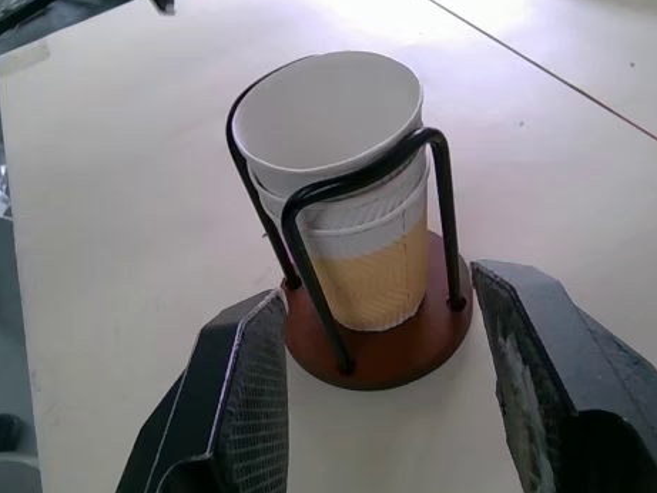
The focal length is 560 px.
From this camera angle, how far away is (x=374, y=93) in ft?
0.695

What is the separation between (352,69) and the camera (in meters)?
0.217

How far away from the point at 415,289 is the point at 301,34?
337 mm

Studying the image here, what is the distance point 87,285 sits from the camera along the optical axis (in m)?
0.338

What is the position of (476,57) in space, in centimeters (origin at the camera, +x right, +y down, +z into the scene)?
(11.6, -14.8, 44.3)

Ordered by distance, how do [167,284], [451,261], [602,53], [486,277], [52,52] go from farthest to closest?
[52,52], [602,53], [167,284], [451,261], [486,277]

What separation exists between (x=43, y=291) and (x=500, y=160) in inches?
11.58

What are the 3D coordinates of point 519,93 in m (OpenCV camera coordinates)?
(0.136, -0.109, 0.402)

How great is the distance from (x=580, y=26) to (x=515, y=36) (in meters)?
0.051

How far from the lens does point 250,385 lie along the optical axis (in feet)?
0.249

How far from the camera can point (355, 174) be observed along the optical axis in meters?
0.188

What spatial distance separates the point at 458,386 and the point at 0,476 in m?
0.353

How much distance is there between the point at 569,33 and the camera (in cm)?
44.4

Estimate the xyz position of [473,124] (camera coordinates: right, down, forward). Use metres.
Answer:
(0.099, -0.083, 0.385)

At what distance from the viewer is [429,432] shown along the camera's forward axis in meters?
0.242

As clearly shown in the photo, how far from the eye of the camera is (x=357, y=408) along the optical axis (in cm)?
25.3

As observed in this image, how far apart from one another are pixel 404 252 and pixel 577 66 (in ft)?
0.884

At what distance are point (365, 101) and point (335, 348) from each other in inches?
4.18

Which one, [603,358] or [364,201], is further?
[364,201]

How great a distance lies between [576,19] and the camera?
45.7 cm

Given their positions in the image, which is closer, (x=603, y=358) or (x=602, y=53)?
(x=603, y=358)

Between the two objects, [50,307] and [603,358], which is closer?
[603,358]

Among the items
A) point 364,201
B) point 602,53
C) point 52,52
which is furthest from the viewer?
point 52,52
